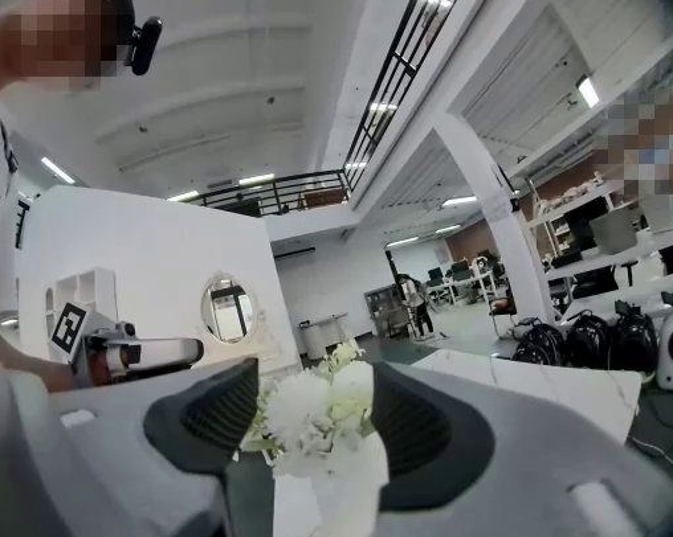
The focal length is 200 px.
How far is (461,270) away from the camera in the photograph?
17.879 ft

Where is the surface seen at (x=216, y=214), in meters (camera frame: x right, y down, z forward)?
(-1.236, -0.564, 1.829)

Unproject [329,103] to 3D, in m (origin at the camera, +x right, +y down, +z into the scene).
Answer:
(-0.069, -3.642, 3.716)

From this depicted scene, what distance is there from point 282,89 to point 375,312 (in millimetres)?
6128

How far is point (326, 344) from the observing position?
438.7 cm

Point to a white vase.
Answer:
[333,515]

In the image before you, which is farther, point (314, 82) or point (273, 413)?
point (314, 82)

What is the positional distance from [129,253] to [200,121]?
4.592 m

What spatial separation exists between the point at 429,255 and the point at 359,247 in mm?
3155

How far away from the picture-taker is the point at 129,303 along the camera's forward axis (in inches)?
54.44

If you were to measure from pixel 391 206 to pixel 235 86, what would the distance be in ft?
15.364

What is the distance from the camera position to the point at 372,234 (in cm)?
539.5

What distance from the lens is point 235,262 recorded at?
178.8 cm

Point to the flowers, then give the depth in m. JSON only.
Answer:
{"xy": [313, 414], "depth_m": 0.128}

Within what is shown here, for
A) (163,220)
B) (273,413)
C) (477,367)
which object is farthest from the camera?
(163,220)

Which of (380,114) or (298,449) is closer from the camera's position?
(298,449)

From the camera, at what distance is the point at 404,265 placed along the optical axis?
6463 mm

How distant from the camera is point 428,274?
663.3 cm

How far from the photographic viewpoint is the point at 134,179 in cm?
417.7
